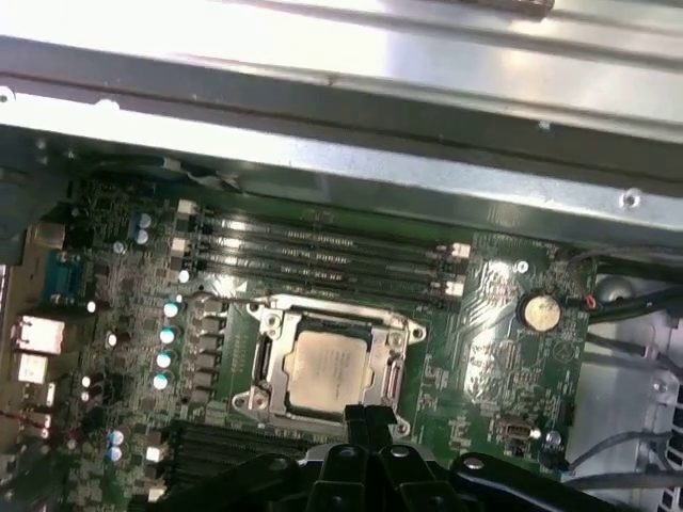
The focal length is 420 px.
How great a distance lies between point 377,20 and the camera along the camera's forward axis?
0.264 metres

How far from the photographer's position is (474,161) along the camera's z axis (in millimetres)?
92

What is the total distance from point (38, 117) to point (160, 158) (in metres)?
0.102

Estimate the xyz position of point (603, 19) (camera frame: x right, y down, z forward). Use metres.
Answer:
(0.165, -0.152, 0.261)

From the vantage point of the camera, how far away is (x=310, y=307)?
0.796 ft

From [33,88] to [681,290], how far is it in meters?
0.316

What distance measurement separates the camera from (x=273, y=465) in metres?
0.108

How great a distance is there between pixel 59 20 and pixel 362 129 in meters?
0.267

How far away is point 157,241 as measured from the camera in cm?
24.4

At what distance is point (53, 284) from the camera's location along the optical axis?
23.5 cm

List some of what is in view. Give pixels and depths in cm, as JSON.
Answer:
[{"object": "cpu", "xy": [326, 368], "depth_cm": 23.7}]

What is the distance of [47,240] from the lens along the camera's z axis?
0.220 meters

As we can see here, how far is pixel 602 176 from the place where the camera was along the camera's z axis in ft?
0.300

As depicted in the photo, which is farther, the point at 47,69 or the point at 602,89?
the point at 602,89

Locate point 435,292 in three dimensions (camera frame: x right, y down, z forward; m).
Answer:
(0.054, 0.017, 0.239)

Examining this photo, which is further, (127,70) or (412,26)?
(412,26)

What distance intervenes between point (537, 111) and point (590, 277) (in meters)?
0.109
